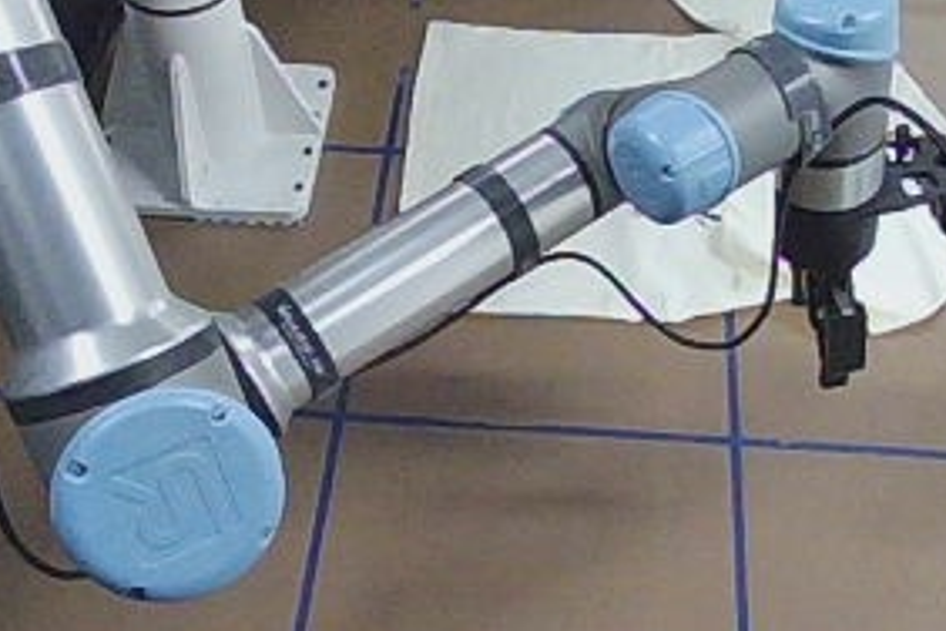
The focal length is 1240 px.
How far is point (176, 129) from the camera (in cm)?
138.7
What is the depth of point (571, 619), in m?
1.122
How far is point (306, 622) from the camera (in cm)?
111.9
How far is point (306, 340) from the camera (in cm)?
79.7
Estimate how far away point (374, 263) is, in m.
0.812
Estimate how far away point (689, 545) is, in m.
1.165
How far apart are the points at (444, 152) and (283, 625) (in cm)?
63.5
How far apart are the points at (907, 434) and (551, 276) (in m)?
0.410
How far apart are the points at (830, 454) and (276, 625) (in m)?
0.562
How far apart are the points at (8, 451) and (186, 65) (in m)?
0.450
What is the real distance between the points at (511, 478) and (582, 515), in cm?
8.2
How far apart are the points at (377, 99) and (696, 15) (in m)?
0.442
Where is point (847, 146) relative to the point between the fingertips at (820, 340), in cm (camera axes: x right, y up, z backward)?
-3.5, 10.6, 20.5
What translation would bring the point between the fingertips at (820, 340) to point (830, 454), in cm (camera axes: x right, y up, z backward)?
6.7, -9.2, -22.2
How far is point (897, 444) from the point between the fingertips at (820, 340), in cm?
27.5
